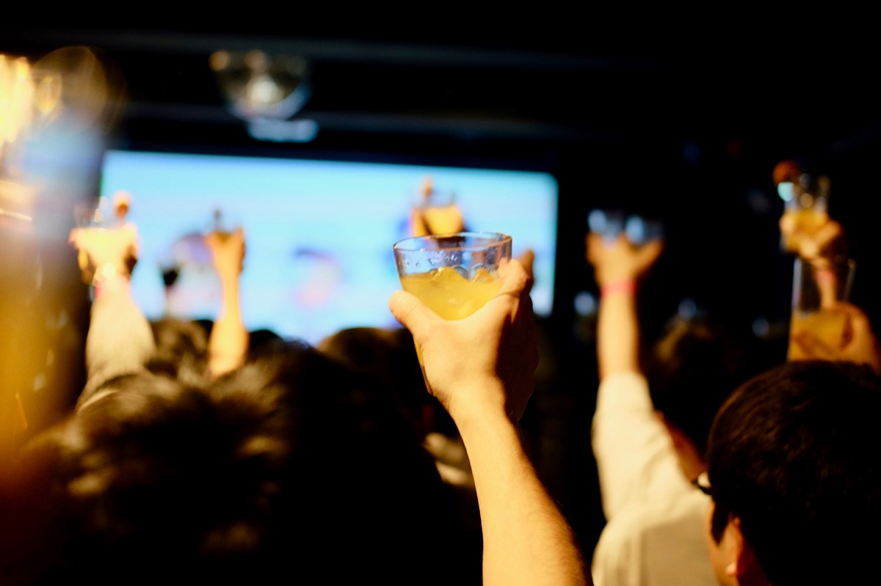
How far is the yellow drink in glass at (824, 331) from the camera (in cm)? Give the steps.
Endpoints: (789, 334), (844, 334)
Real span ≈ 12.5 cm
Apparent span = 844 - 789 = 55 px
Focal length ≈ 620 px
Distance = focal length · real span / apparent span = 620 · 12.5 / 55 = 140.9 cm
